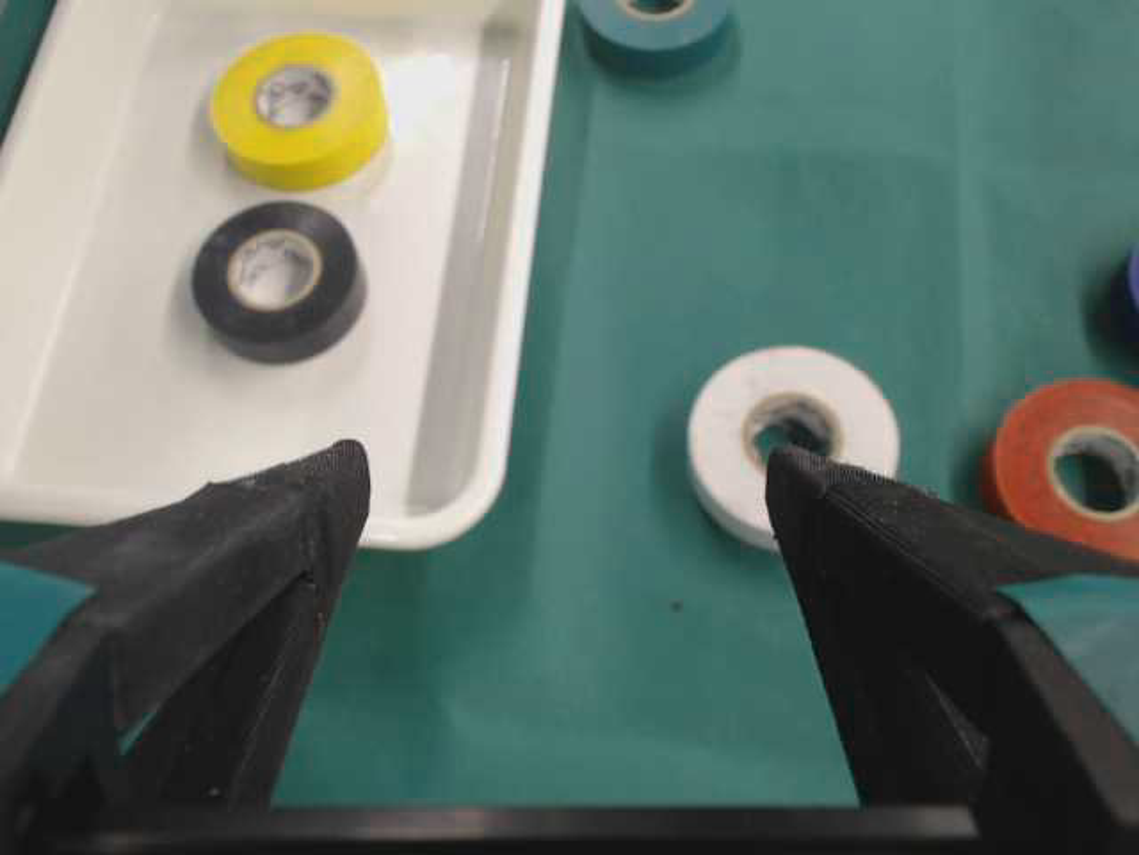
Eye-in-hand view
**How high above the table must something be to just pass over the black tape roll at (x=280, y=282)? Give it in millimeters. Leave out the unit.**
24

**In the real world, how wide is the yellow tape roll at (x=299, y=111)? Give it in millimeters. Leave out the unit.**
73

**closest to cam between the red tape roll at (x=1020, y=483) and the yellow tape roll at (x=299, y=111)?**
red tape roll

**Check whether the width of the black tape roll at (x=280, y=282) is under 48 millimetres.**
no

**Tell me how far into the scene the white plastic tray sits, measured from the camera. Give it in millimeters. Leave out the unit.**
463

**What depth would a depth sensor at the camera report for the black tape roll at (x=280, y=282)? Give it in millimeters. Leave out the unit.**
472

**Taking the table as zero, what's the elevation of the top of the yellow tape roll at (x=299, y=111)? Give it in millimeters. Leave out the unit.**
24

